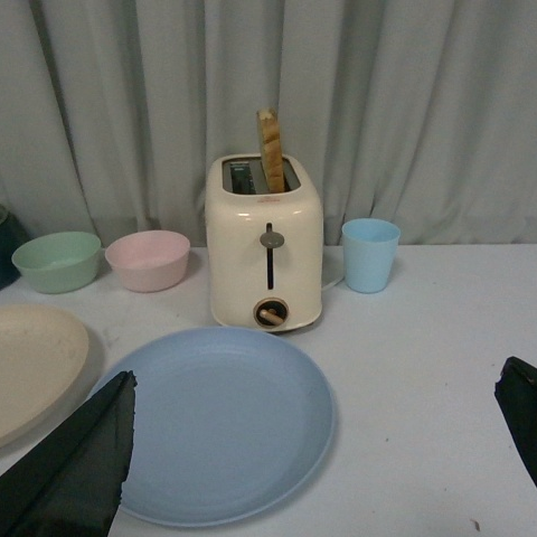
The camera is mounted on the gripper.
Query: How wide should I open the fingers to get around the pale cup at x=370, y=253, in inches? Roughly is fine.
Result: 3in
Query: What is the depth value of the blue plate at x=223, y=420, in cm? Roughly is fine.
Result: 42cm
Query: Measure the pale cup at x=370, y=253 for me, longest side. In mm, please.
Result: 107mm
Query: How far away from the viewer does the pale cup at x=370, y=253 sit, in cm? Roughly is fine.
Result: 58cm
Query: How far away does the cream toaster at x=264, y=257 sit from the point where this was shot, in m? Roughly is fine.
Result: 0.47m
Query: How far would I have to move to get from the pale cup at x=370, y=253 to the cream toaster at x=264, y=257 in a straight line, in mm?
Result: 177mm
